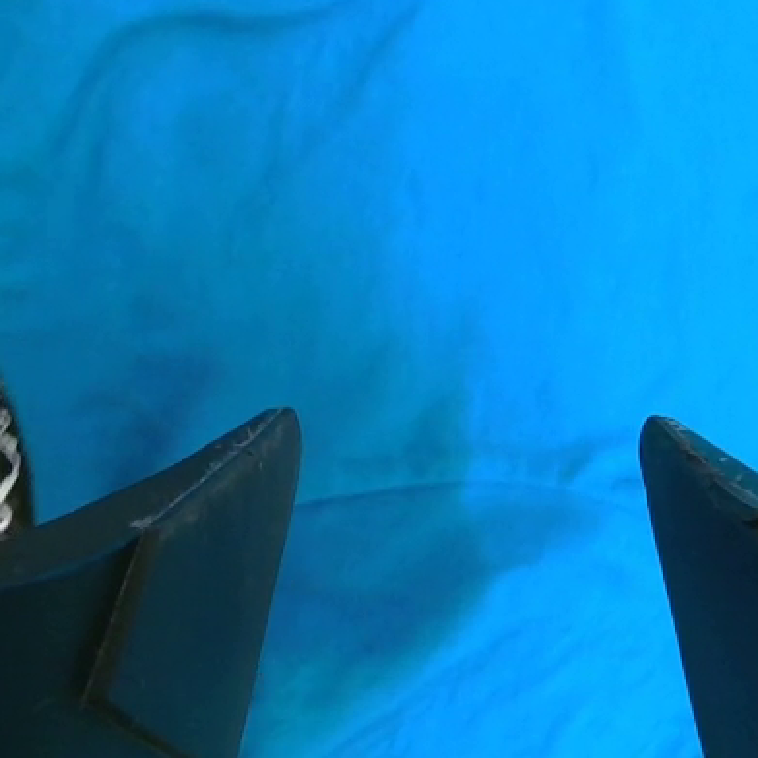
Distance from the jaw tips to the teal-blue t-shirt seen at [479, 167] along the approach axis? Reply in plain English.
8.0 centimeters forward.
